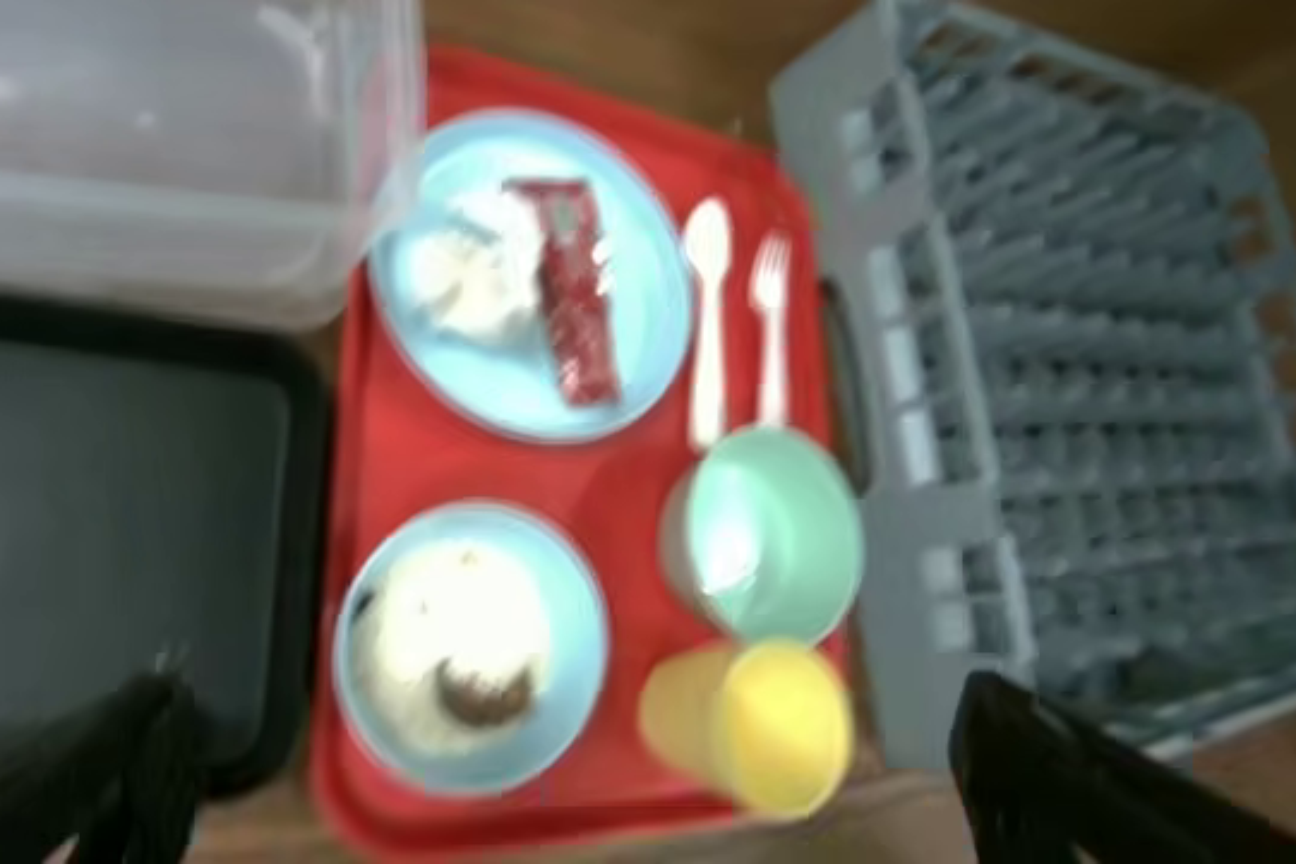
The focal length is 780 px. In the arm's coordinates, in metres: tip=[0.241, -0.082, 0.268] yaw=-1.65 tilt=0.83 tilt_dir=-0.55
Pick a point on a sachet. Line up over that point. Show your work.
Sachet: pixel (572, 286)
Spot straight below the gripper: (301, 660)
Offset right in the picture ~ 0.124 m
Offset up in the picture ~ 0.197 m
Picture right, in the arm's axes = (cos(yaw), sin(yaw)) = (cos(-1.65), sin(-1.65)) = (-0.079, -0.997)
Picture up, in the arm's axes = (-sin(yaw), cos(yaw)) = (0.997, -0.079)
Move = offset right * picture right + offset up * picture up = 0.124 * (-0.079, -0.997) + 0.197 * (0.997, -0.079) = (0.187, -0.139) m
Goal = tip + move = (0.241, -0.082) + (0.187, -0.139) = (0.428, -0.221) m
Length of the move = sqrt(0.187**2 + (-0.139)**2) = 0.233 m
Lined up before the move (within 0.02 m)? 0.233 >= 0.02, so no
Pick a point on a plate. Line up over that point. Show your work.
Plate: pixel (649, 286)
Spot straight below the gripper: (301, 660)
Offset right in the picture ~ 0.178 m
Offset up in the picture ~ 0.213 m
Picture right, in the arm's axes = (cos(yaw), sin(yaw)) = (cos(-1.65), sin(-1.65)) = (-0.079, -0.997)
Picture up, in the arm's axes = (-sin(yaw), cos(yaw)) = (0.997, -0.079)
Move = offset right * picture right + offset up * picture up = 0.178 * (-0.079, -0.997) + 0.213 * (0.997, -0.079) = (0.198, -0.194) m
Goal = tip + move = (0.241, -0.082) + (0.198, -0.194) = (0.439, -0.276) m
Length of the move = sqrt(0.198**2 + (-0.194)**2) = 0.277 m
Lined up before the move (within 0.02 m)? 0.277 >= 0.02, so no
